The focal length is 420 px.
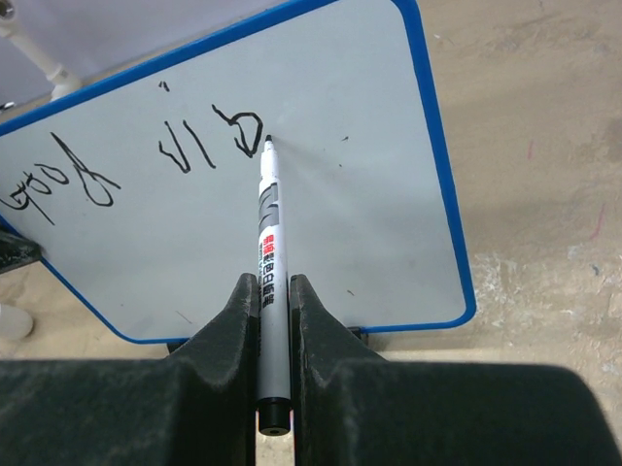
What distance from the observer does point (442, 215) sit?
221mm

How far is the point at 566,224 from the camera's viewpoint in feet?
0.976

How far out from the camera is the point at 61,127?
0.726 feet

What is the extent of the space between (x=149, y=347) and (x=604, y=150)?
0.404 metres

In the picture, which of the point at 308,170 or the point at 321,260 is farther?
the point at 321,260

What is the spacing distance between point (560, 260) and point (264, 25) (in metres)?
0.240

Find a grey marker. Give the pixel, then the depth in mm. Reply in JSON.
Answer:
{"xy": [269, 243], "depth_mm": 137}

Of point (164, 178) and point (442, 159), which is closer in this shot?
point (442, 159)

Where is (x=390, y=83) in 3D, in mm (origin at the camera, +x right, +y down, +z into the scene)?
(33, -63, 182)

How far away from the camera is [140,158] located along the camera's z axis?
0.743 ft

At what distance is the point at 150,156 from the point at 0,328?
349 mm

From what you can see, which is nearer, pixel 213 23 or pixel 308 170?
pixel 308 170

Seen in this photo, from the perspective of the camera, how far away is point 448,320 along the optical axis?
275mm

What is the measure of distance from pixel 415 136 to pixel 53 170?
208mm

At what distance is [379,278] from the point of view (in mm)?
258

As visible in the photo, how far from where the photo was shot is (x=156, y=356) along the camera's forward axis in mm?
381

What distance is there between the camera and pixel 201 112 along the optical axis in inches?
7.98

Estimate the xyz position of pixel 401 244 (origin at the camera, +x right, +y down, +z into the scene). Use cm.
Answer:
(5.0, 0.6, 23.8)
